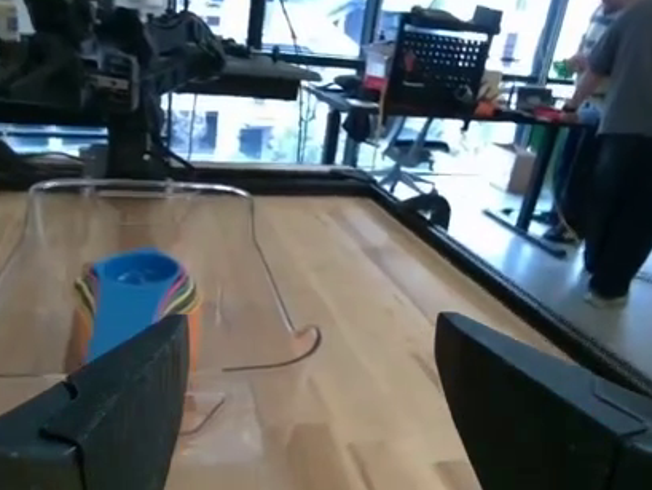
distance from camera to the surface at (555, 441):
0.073 metres
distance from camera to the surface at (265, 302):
0.475 metres
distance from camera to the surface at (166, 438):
0.086 metres
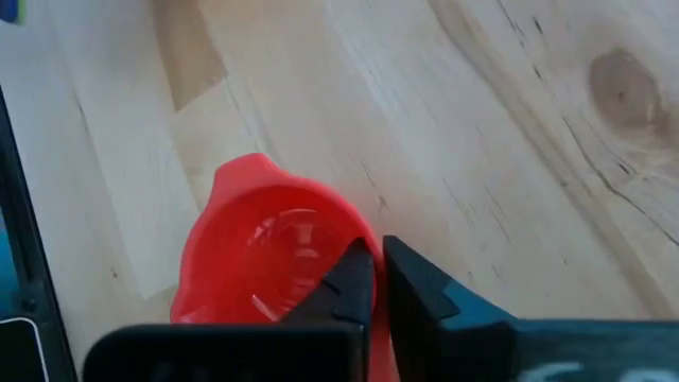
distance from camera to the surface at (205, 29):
0.157 metres
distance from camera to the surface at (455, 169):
0.117 metres
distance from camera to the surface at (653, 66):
0.103 metres
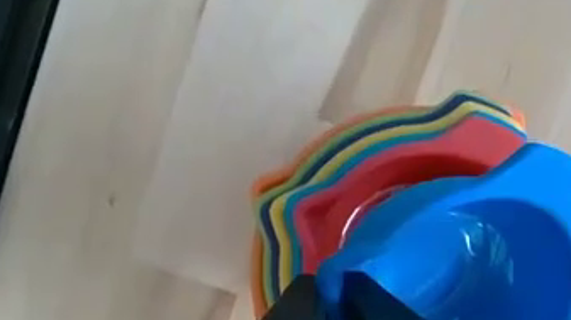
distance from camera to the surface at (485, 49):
0.201 metres
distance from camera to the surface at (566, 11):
0.201 metres
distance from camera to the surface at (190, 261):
0.199 metres
